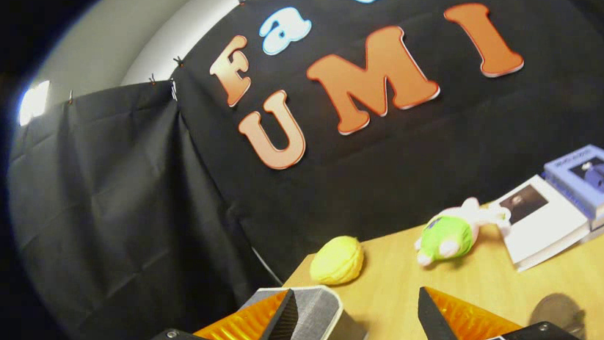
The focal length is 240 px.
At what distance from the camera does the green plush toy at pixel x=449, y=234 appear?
388 mm.
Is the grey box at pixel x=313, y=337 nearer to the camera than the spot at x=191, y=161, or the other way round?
The grey box at pixel x=313, y=337.
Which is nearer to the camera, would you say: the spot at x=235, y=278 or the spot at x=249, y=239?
The spot at x=235, y=278.
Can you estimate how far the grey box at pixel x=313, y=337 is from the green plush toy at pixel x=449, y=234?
334 mm.
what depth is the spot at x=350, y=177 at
845 mm.
